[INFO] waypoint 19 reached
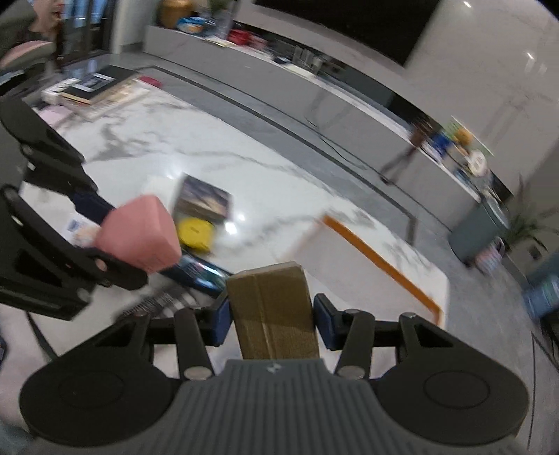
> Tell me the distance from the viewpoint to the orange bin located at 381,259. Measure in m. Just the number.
0.322
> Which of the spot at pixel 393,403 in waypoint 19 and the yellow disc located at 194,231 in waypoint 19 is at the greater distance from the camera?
yellow disc located at 194,231 in waypoint 19
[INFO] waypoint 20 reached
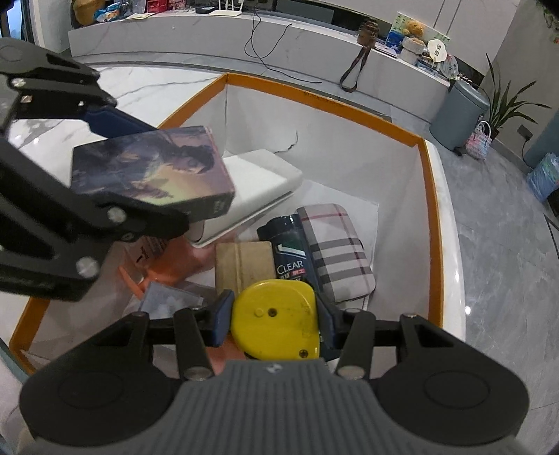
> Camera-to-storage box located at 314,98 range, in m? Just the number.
0.228
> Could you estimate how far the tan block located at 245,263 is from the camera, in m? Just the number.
0.187
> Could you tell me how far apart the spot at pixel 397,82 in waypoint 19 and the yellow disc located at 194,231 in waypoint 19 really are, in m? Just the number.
1.718
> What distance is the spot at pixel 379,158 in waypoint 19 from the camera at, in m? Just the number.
1.558
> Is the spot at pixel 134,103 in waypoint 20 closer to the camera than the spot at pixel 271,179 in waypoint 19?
Yep
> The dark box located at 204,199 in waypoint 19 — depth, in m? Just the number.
0.389
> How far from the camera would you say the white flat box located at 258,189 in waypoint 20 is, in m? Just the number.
0.227
